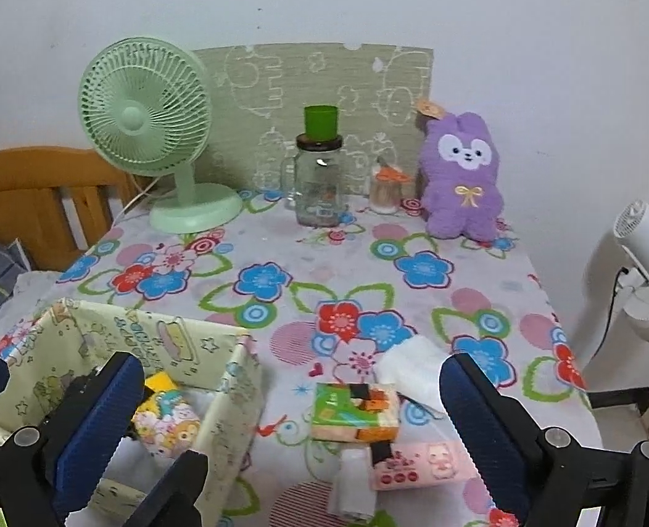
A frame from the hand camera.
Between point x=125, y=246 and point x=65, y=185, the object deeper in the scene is point x=65, y=185.
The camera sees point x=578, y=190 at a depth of 65 cm.
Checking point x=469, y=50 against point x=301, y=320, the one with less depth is point x=301, y=320.
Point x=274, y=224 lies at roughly 61 cm from the camera.
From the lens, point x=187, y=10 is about 54 cm away.
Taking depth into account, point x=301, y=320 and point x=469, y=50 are 52 cm apart.
